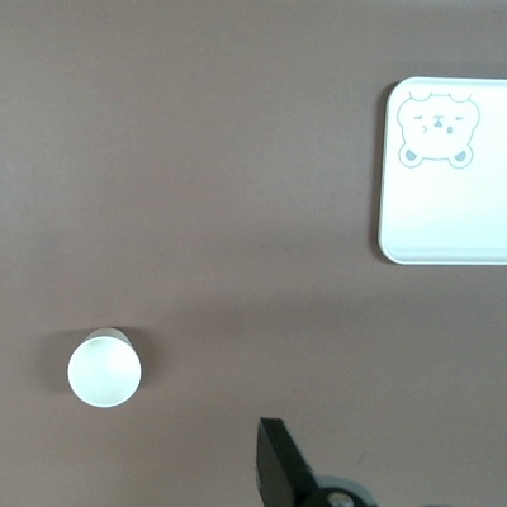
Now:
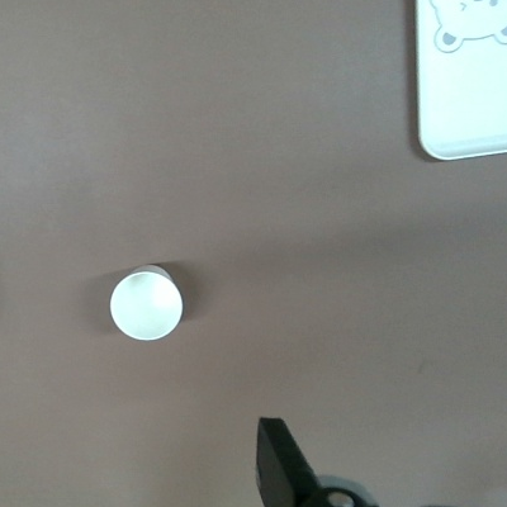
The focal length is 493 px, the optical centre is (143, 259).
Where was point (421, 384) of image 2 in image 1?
[359, 476]
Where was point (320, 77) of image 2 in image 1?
[295, 171]
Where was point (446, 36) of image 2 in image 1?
[409, 152]
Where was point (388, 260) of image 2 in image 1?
[340, 351]
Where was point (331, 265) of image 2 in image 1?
[287, 349]
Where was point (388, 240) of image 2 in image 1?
[342, 331]
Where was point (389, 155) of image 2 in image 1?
[351, 251]
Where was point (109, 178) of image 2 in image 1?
[82, 235]
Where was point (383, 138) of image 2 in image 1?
[346, 235]
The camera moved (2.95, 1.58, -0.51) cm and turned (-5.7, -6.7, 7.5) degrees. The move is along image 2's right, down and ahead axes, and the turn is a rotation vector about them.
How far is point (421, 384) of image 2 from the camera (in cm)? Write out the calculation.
Same point in image 1: (359, 476)
Lens distortion: small
Without the rotation = (359, 476) rotated by (5.7, 6.7, -7.5) degrees = (447, 397)
Disparity in x = 447 - 421 = 26 px
Pixels from centre = 447 - 143 = 304 px
Depth = (focal length * move right - pixels from centre * move ahead) / disparity = (493 * 2.95 - 304 * (-0.51)) / 26 = (1454.35 - (-155.04)) / 26 = 1609.39 / 26 = 61.9 cm
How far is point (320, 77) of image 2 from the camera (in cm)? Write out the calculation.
Same point in image 1: (295, 171)
Lens distortion: small
Without the rotation = (295, 171) rotated by (5.7, 6.7, -7.5) degrees = (348, 90)
Disparity in x = 348 - 320 = 28 px
Pixels from centre = 348 - 143 = 205 px
Depth = (focal length * move right - pixels from centre * move ahead) / disparity = (493 * 2.95 - 205 * (-0.51)) / 28 = (1454.35 - (-104.55)) / 28 = 1558.9 / 28 = 55.7 cm
